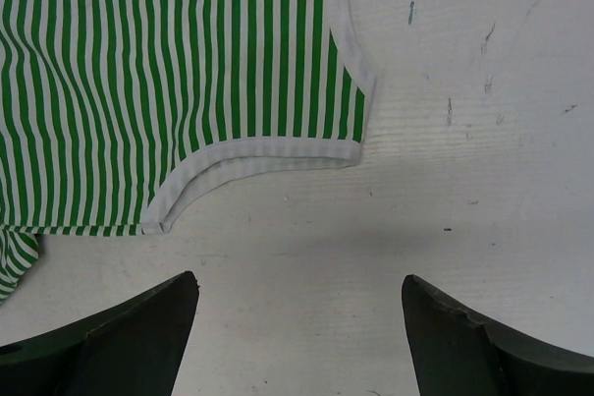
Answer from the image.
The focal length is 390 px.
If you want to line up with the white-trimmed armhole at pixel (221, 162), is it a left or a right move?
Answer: left
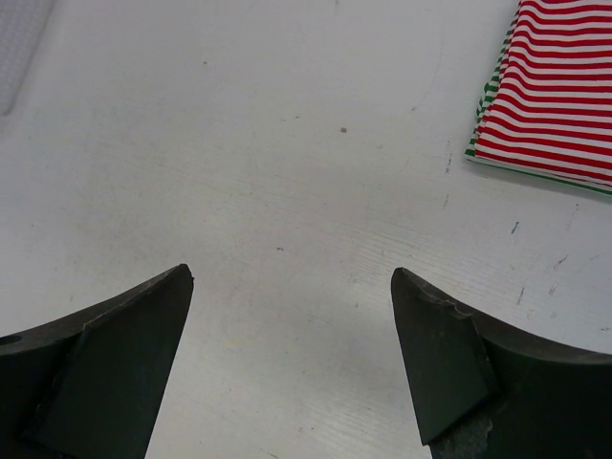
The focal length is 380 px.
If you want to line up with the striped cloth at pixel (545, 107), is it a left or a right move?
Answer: right
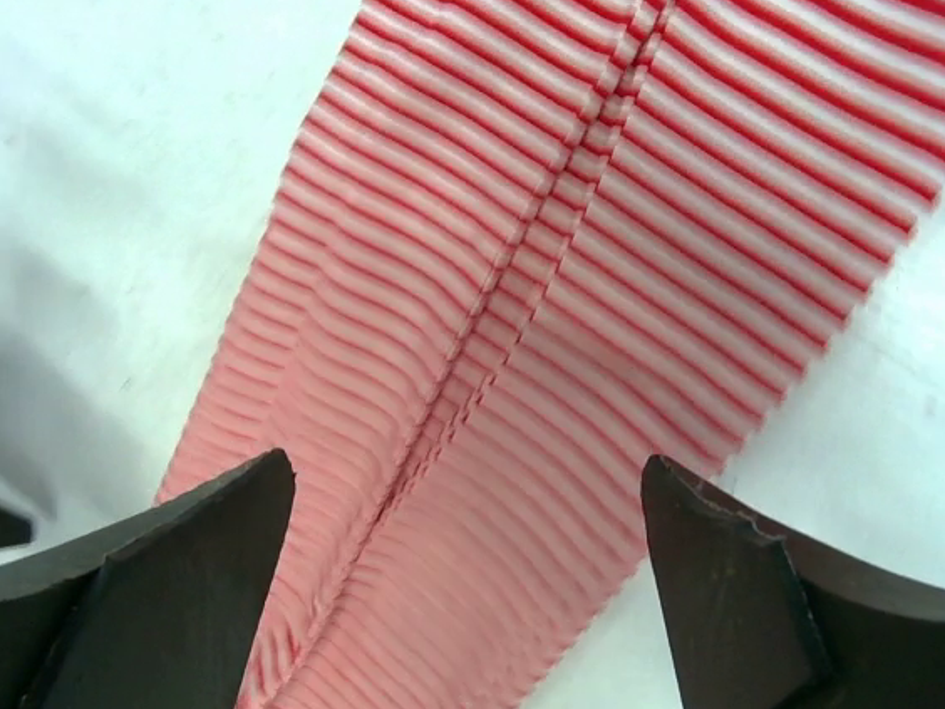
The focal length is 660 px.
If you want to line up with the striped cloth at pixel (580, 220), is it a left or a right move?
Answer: right
